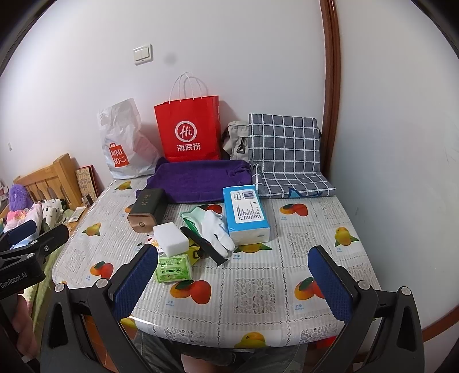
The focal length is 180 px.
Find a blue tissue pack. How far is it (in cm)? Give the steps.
Pixel: (245, 214)
Endpoints: (225, 217), (265, 213)
Size in the image = sqrt((265 - 225)^2 + (217 - 213)^2) = 40 px
Actual size ≈ 9.1 cm
Distance from the camera = focal length * actual size / size in the image = 180 * 9.1 / 40 = 41.0 cm
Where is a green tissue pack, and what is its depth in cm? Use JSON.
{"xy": [173, 269], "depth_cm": 30.6}
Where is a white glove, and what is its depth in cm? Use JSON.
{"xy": [216, 229], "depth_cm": 38.3}
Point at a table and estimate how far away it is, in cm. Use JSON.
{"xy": [314, 241], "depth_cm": 39.2}
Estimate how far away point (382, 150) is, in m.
0.394
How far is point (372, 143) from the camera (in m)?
0.438
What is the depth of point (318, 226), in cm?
42.7
